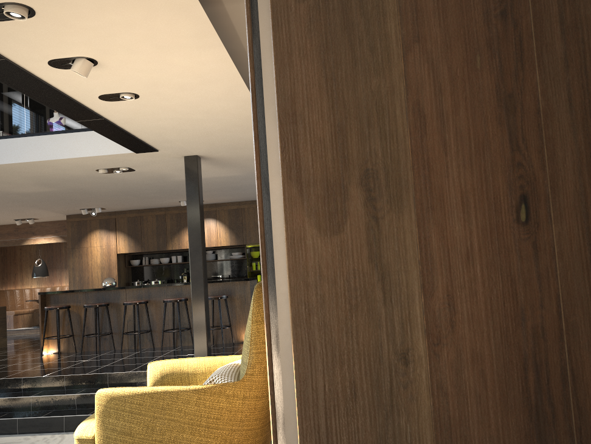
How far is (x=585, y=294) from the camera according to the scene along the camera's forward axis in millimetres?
1181

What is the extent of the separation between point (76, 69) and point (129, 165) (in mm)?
3702

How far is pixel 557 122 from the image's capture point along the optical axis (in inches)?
47.9

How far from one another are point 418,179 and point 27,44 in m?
3.20

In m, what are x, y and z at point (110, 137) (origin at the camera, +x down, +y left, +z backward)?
(-0.91, 1.99, -5.82)

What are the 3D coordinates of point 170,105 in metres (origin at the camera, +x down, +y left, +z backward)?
(-1.06, 1.14, -4.93)

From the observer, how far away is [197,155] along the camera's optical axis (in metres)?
7.02

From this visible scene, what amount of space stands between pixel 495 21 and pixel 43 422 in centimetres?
661

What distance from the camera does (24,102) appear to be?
28869 mm

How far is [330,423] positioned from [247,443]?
4.18 feet

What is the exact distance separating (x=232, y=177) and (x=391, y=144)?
25.4 feet

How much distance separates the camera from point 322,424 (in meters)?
1.21

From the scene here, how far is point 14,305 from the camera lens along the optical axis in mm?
13726

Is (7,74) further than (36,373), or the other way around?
(36,373)

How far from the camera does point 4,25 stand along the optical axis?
322cm

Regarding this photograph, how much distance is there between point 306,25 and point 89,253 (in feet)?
38.9

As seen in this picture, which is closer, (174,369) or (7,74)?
(174,369)

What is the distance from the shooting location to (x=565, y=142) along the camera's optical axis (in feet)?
3.97

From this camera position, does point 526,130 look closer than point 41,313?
Yes

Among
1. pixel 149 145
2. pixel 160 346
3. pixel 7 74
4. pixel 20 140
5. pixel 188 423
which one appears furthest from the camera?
pixel 160 346

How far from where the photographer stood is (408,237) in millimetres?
1227

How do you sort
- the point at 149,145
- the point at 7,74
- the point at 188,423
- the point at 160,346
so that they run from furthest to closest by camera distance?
the point at 160,346 → the point at 149,145 → the point at 7,74 → the point at 188,423

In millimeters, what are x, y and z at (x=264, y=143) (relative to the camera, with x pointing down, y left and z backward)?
(-218, 85, -1501)
